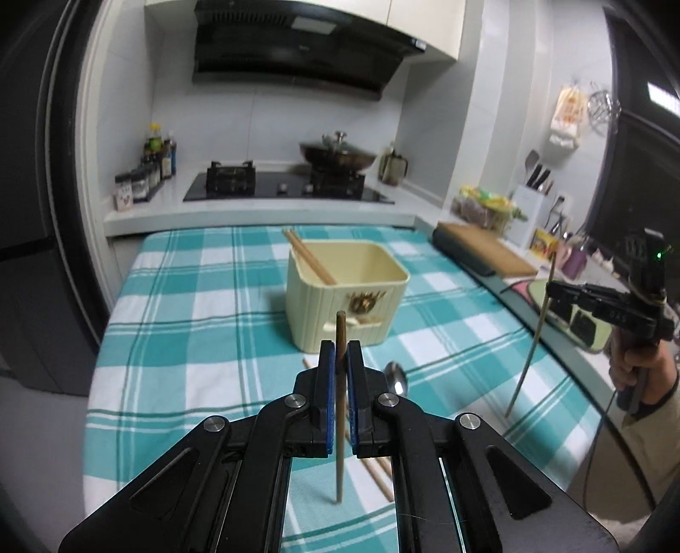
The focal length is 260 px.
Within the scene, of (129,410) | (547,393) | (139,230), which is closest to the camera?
(129,410)

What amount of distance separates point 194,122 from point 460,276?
1.22m

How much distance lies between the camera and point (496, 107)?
82.1 cm

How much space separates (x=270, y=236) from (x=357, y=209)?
0.30m

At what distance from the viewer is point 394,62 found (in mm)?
845

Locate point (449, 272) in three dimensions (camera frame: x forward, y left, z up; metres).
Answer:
(0.684, -0.308, 0.025)

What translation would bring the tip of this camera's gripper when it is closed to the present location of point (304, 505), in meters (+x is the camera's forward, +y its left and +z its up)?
(0.065, 0.034, -0.196)

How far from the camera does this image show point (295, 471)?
0.23 m

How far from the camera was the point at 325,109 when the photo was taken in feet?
3.52

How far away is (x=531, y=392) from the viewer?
1.163 feet

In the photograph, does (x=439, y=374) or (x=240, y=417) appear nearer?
(x=240, y=417)

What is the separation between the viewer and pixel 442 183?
102.9 cm

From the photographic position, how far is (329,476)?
0.23 m

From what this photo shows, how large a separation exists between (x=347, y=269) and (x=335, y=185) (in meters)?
0.63

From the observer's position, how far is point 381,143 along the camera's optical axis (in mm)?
1278

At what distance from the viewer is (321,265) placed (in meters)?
0.40

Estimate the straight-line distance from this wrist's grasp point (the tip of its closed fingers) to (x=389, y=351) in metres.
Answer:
0.30

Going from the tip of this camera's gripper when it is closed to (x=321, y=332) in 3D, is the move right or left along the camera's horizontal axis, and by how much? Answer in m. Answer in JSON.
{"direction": "left", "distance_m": 0.023}

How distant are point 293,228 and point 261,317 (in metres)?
0.38

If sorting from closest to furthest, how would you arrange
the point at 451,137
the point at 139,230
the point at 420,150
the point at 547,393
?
the point at 547,393 < the point at 139,230 < the point at 451,137 < the point at 420,150

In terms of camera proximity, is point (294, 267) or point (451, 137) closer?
point (294, 267)

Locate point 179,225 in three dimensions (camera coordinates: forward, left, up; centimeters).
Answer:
(61.1, 43.2, 15.4)

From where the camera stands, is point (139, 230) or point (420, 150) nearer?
point (139, 230)

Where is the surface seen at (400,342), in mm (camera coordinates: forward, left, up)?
(433, -108, -103)

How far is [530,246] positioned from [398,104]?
0.99m

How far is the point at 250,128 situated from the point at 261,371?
110.7 cm

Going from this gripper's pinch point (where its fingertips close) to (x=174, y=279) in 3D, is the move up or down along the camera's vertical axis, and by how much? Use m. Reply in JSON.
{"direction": "up", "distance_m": 0.039}
